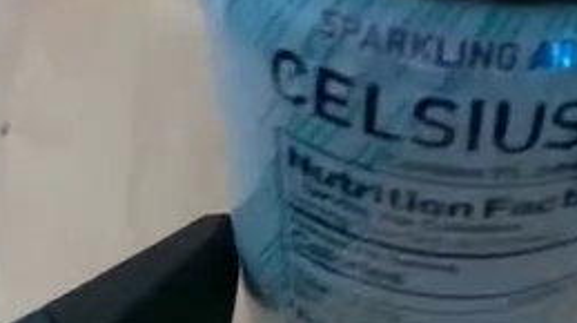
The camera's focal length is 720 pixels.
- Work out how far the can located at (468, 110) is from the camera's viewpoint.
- 6.4 centimeters
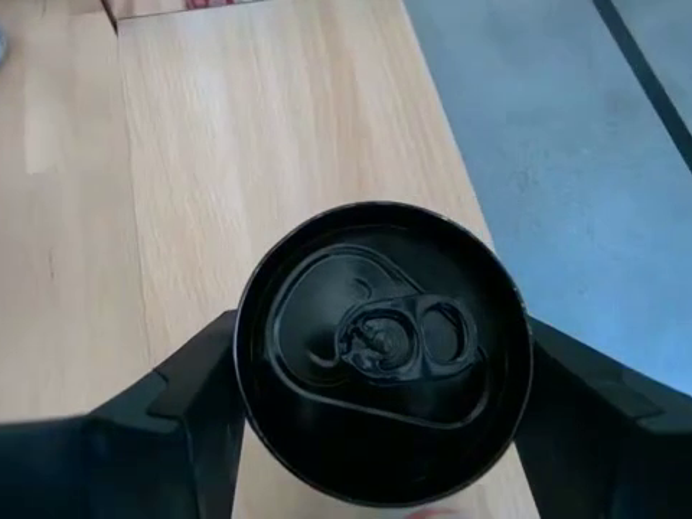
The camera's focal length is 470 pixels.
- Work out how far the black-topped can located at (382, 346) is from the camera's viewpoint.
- 8.9 centimeters
